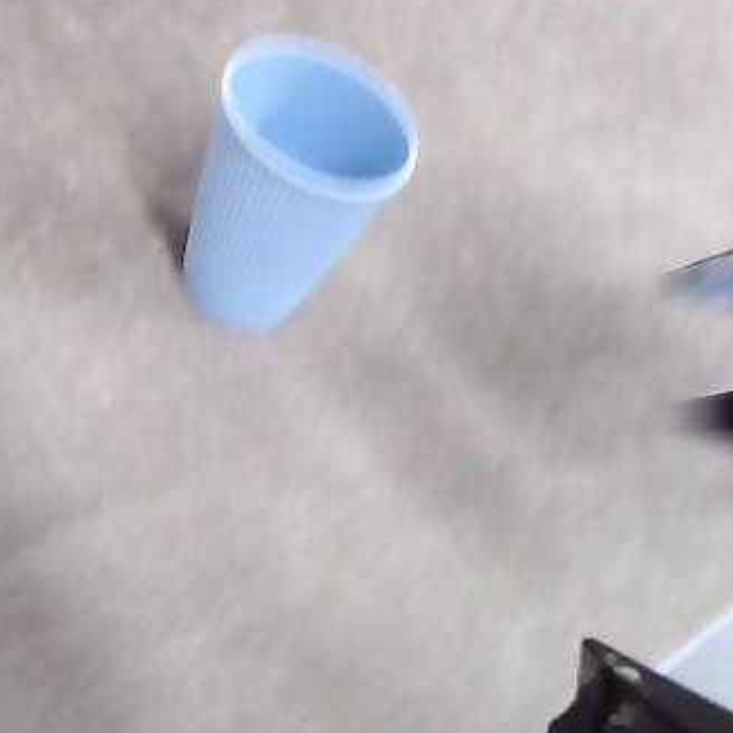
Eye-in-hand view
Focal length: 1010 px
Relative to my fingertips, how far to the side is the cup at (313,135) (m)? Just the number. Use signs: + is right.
0.025
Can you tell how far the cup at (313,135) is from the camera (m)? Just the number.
0.449
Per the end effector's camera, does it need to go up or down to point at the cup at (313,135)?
up
